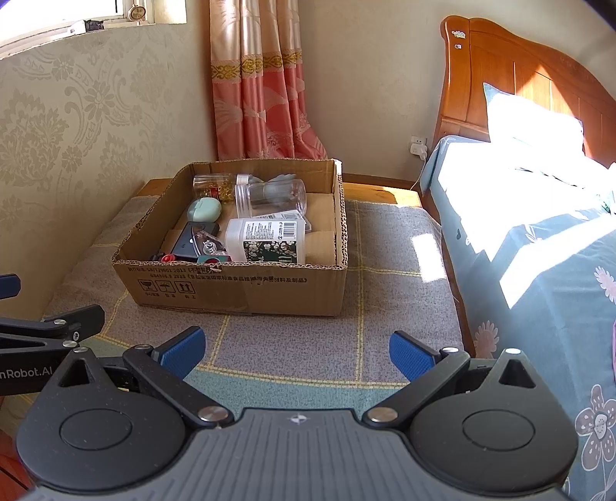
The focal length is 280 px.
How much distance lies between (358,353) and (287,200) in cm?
23.5

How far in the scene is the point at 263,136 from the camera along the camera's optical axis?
916 mm

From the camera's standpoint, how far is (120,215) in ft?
1.475

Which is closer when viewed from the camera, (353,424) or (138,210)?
(353,424)

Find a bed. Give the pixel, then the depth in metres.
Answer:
[539, 231], 0.598 metres

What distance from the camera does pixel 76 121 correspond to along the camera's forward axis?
12.41 inches

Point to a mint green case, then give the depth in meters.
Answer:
(204, 210), 0.396 meters

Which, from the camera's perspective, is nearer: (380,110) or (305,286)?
(305,286)

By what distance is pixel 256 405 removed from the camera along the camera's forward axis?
0.789 feet

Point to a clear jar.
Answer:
(273,199)

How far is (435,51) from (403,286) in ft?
4.348

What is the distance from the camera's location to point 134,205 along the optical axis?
0.474 meters

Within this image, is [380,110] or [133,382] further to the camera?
[380,110]

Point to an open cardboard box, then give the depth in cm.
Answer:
(239,285), 27.4 cm

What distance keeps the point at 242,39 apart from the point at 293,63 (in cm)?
31.9

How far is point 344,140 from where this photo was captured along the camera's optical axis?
1.381m

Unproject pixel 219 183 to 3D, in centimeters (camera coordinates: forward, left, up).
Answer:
(42.3, 12.1, 12.6)

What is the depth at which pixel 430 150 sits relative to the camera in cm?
127.1

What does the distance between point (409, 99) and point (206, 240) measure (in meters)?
1.329

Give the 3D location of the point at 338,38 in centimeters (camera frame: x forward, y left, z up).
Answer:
(101.5, -19.1, 104.5)

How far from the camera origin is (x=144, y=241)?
0.329 meters

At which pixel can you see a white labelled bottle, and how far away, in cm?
(266, 241), 28.8 cm
